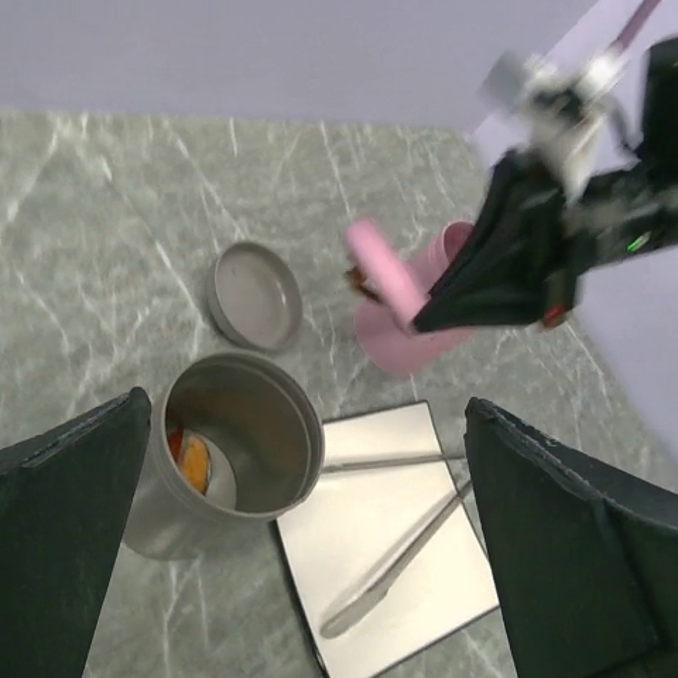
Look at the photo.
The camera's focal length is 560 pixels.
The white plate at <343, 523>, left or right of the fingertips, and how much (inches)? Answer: 0.8 right
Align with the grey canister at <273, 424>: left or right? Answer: left
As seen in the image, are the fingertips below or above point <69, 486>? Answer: above
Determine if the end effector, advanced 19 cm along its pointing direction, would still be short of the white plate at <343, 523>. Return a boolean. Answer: false
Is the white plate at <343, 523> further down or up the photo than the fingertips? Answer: down
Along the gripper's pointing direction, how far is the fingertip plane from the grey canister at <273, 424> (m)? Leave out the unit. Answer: 0.123
